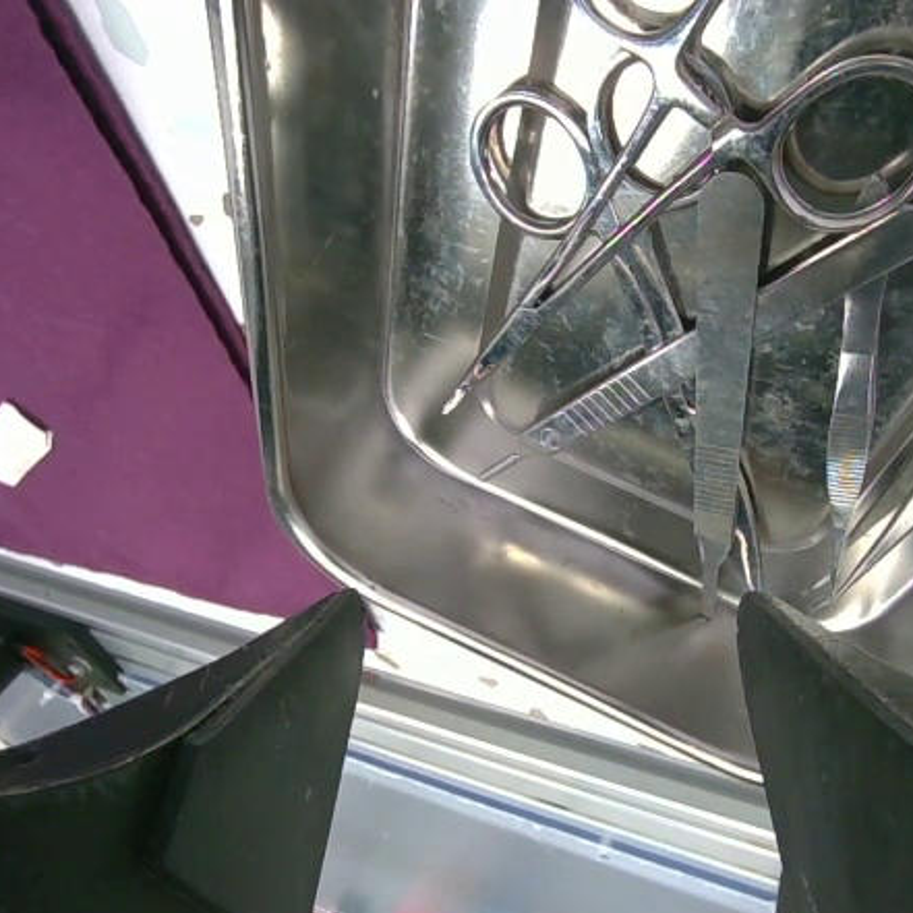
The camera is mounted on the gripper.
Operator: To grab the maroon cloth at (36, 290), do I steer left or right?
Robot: Left, as far as I can tell.
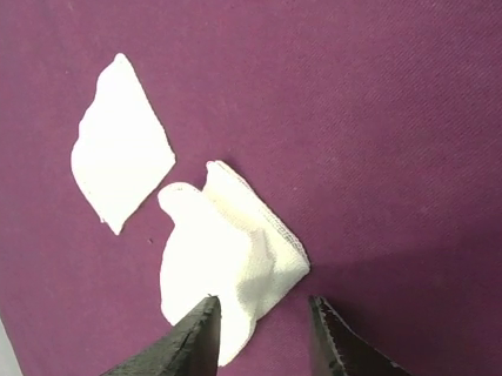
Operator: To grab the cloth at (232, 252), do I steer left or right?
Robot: Left, as far as I can tell.
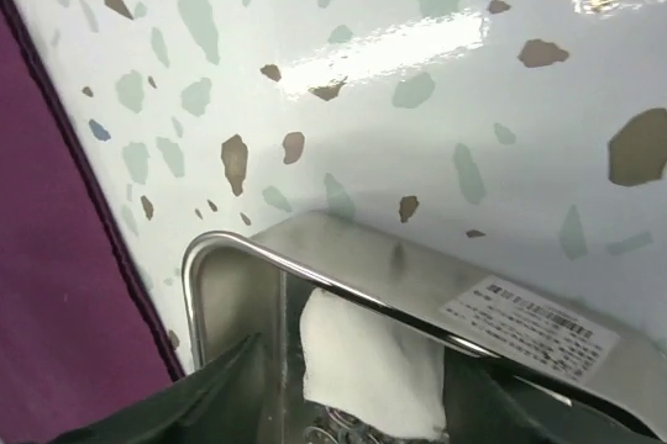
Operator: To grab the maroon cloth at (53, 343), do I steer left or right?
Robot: Left, as far as I can tell.
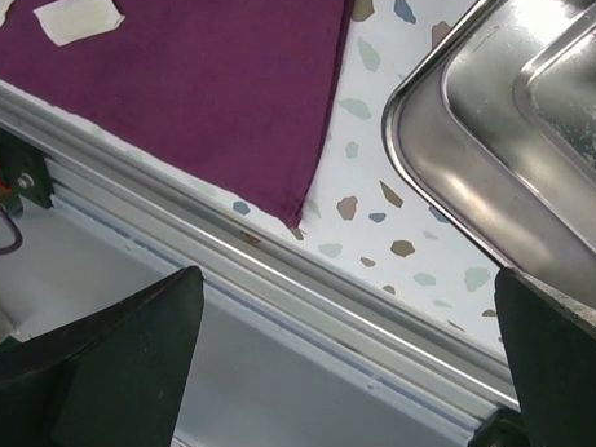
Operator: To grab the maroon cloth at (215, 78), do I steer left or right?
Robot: Left, as far as I can tell.
